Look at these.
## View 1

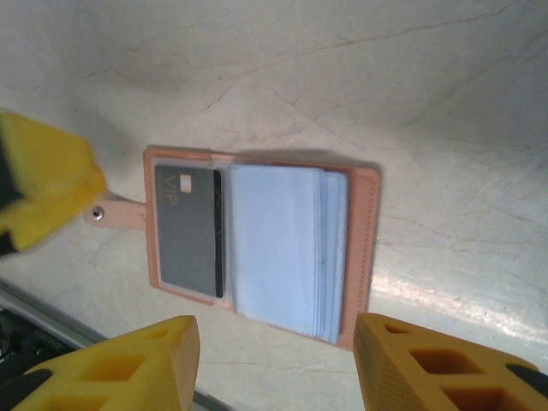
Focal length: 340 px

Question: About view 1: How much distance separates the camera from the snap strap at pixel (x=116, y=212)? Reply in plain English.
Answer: The snap strap at pixel (x=116, y=212) sits about 264 millimetres away.

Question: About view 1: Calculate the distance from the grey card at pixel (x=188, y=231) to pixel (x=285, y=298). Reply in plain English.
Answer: Just about 78 millimetres.

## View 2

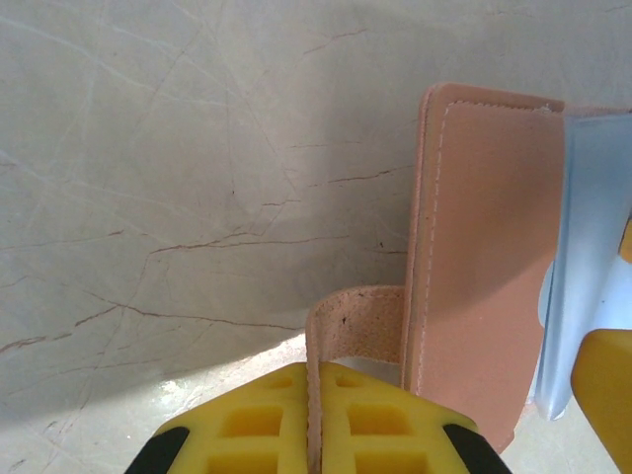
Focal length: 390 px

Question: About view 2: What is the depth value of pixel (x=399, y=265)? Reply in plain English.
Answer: Maybe 112 millimetres.

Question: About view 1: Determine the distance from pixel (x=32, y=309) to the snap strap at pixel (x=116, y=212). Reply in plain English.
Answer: ~205 millimetres

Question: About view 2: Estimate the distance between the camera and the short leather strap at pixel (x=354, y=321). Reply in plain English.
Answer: It's 93 millimetres away.

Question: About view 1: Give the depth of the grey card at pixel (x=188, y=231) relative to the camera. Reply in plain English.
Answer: 223 millimetres from the camera.

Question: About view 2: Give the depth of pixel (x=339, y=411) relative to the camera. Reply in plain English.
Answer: I'd estimate 68 millimetres.

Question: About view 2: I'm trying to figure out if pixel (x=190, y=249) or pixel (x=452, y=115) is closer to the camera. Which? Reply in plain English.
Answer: The closer one is pixel (x=452, y=115).

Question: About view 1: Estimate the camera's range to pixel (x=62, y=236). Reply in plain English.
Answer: The depth is 308 millimetres.

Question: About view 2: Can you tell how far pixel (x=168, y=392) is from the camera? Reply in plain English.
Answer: Close to 99 millimetres.

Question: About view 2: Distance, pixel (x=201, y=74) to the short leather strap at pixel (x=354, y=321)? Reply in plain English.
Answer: Straight line: 66 millimetres.

